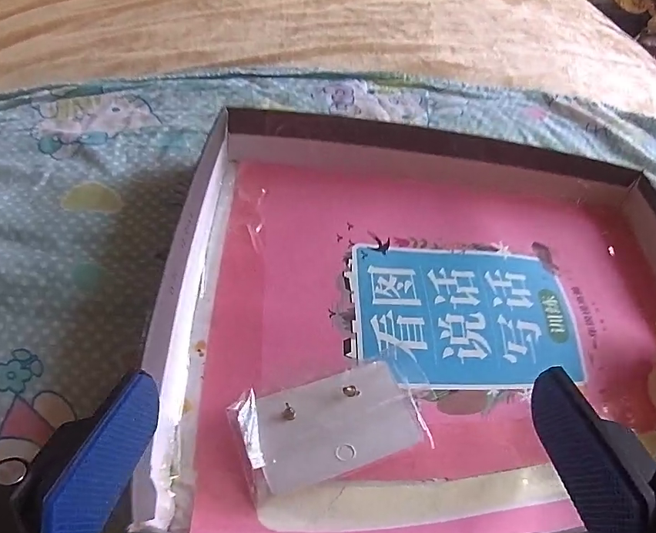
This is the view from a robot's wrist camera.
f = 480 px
**Which of these is closer to the viewer: the shallow cardboard tray at <633, 321> or the spot at <182, 235>?**
the spot at <182, 235>

**For this image, determine the depth of the spot at <306, 259>.**
0.243 m

**Where along the depth axis is the spot at <135, 116>, counting from the camera?**
0.303 m

**What's the spatial distance between the shallow cardboard tray at <633, 321> and the spot at <182, 235>?**
0.256 m

**distance camera the spot at <127, 273>**
0.222 m

**The spot at <480, 9> to the spot at <135, 116>, how far?**
0.518 m

**How far does the spot at <262, 48> lie from the point of view of this shot?**
0.394 m

